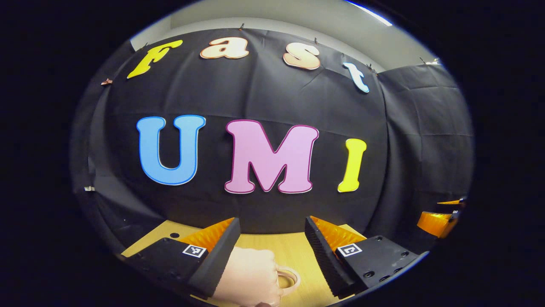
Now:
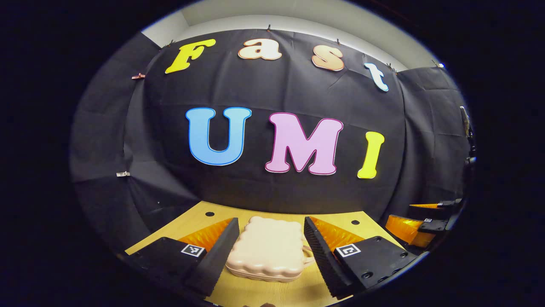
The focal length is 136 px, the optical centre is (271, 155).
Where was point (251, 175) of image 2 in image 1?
[210, 196]
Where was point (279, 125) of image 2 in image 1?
[238, 136]
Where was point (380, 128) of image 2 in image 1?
[362, 135]
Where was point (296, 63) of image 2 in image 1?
[264, 61]
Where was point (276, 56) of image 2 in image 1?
[241, 54]
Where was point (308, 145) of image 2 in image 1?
[276, 159]
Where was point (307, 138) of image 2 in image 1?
[274, 150]
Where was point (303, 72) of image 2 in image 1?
[271, 71]
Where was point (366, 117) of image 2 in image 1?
[346, 122]
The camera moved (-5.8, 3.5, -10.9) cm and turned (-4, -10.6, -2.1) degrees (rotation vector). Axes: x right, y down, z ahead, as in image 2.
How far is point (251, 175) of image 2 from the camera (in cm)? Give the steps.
In image 1: (210, 196)
Lens distortion: too large to triangulate
Estimated depth ≈ 62.7 cm
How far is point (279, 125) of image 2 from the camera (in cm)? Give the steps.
In image 1: (238, 136)
Lens distortion: small
With the camera's turn undone = (238, 136) rotated by (4, 10.6, 2.1) degrees = (264, 126)
Disparity in x = 264 − 279 = -15 px
Pixels from centre = 264 − 271 = -7 px
Depth = (focal length × move right − pixels from centre × move ahead) / disparity = (136 × (-5.8) − (-7) × (-10.9)) / (-15) = (-788.8 − 76.3) / (-15) = -865.1 / (-15) = 57.7 cm
